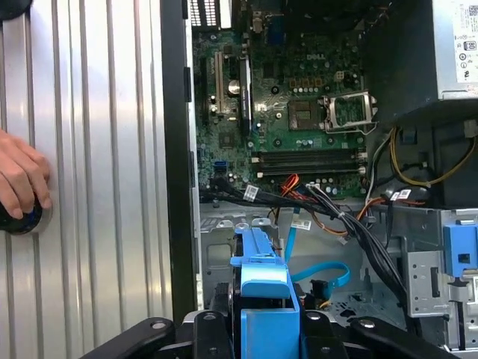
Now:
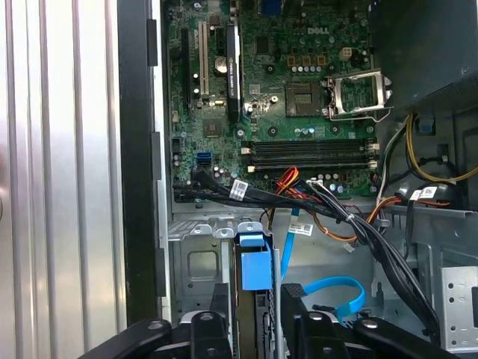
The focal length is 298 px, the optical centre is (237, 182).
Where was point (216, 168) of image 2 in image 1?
[230, 174]
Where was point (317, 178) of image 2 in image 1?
[315, 182]
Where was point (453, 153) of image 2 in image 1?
[432, 159]
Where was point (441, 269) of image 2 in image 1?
[408, 253]
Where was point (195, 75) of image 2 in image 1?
[212, 97]
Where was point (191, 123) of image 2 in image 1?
[209, 137]
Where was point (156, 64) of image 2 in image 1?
[190, 100]
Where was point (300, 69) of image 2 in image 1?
[300, 90]
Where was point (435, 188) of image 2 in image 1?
[409, 191]
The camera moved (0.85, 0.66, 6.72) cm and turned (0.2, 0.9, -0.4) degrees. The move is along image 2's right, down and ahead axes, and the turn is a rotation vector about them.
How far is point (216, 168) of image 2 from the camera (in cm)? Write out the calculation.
Match in image 1: (230, 174)
Lens distortion: small
Corrected for the turn = (230, 174) rotated by (-0.2, -0.9, 0.4) degrees = (225, 175)
Disparity in x = 225 - 216 = 9 px, too small to triangulate
Depth by eye ≈ 33.7 cm
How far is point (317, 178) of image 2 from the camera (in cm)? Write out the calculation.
Match in image 1: (315, 182)
Lens distortion: small
Corrected for the turn = (315, 182) rotated by (-0.2, -0.9, 0.4) degrees = (310, 184)
Disparity in x = 310 - 317 = -7 px, too small to triangulate
Depth by eye ≈ 34.7 cm
